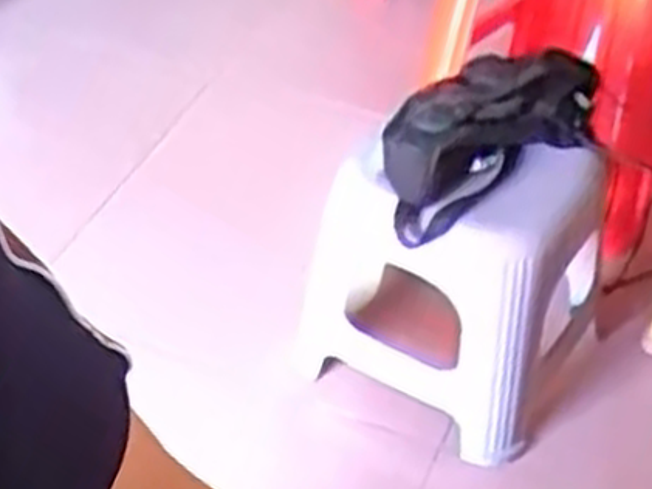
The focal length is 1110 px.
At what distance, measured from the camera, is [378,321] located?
1342 millimetres

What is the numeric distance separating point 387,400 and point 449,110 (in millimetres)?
362

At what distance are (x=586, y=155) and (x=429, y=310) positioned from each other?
248 mm

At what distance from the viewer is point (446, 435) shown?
133.6 cm

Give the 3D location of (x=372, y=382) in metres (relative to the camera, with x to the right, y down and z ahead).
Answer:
(0.057, 0.171, 1.379)

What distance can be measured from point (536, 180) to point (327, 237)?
25.1cm

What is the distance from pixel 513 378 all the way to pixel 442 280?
0.16m

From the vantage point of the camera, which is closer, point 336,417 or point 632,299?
point 336,417

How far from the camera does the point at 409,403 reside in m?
1.36

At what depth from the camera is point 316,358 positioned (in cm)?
142.4

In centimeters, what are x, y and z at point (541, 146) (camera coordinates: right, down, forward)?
(24.0, -11.0, 127.5)

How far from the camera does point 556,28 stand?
1.71m

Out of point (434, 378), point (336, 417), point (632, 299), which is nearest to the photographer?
point (434, 378)

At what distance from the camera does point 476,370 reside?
1281 millimetres

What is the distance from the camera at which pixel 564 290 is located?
151.1 cm

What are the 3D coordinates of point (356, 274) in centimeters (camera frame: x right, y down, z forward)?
(3.6, 3.6, 132.9)

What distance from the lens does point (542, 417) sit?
4.588 feet

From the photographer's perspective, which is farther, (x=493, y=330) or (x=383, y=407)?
(x=383, y=407)

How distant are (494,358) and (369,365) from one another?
17.3cm

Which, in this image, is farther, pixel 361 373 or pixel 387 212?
pixel 361 373

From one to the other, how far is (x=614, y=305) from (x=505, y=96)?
0.51 m

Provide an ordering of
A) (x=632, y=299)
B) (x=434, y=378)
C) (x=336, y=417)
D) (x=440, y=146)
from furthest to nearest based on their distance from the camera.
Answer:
(x=632, y=299) > (x=336, y=417) > (x=434, y=378) > (x=440, y=146)

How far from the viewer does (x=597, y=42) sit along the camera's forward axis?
166.0 centimetres
